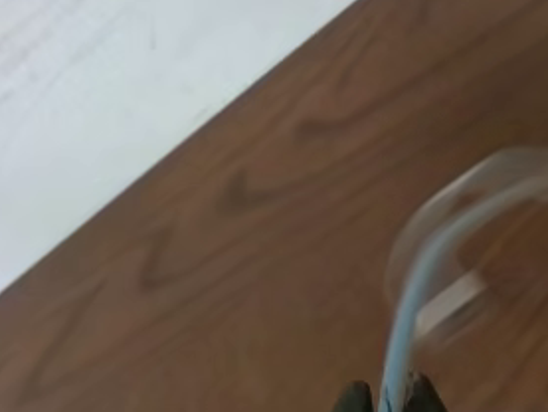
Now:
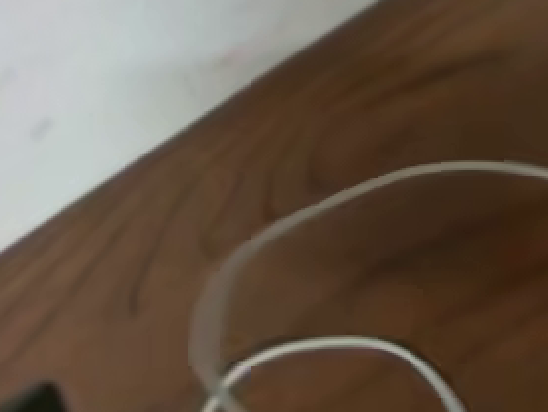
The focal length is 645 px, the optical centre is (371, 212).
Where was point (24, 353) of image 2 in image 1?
[369, 52]
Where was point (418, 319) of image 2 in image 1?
out of view
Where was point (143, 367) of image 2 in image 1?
[437, 44]
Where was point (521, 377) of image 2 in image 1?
out of view
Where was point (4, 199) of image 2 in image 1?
out of view
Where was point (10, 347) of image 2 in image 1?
[360, 51]
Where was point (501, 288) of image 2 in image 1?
out of view
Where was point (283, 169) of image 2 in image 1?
out of view
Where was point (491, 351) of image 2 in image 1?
out of view
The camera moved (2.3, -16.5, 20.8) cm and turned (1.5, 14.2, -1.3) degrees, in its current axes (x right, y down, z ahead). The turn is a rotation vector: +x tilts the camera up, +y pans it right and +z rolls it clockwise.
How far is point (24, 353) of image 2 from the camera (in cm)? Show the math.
In image 1: (369, 52)
Lens distortion: small
With the camera's turn undone = (369, 52) rotated by (-1.5, -14.2, 1.3) degrees = (210, 63)
Shift in y = 63 - 353 = -290 px
Pixels from centre = 63 - 212 = -149 px
Depth = (focal length * move down - pixels from centre * move ahead) / shift = (645 * (-16.5) - (-149) * 20.8) / (-290) = (-10642.5 - (-3099.2)) / (-290) = -7543.3 / (-290) = 26.0 cm
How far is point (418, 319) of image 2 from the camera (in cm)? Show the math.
In image 1: out of view, so can't triangulate
Depth ≈ 22.8 cm
